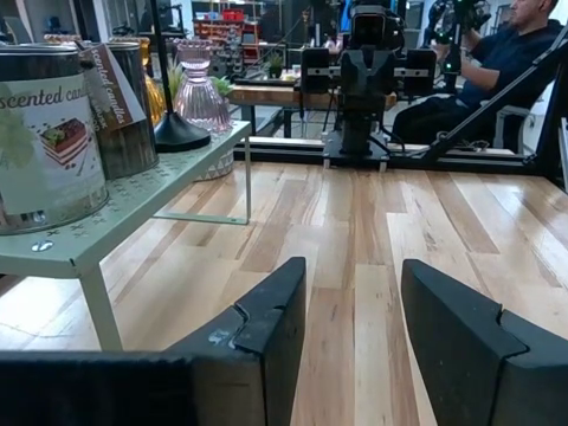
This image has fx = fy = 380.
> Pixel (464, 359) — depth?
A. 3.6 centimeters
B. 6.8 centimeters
B
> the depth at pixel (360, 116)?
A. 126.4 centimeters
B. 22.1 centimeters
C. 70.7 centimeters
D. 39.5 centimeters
C
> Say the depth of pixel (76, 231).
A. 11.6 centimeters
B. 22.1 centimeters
B
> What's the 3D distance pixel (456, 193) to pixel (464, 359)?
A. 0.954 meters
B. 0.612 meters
B
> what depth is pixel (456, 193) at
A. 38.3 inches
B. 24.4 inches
B
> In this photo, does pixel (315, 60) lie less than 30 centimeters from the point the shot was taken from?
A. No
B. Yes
A
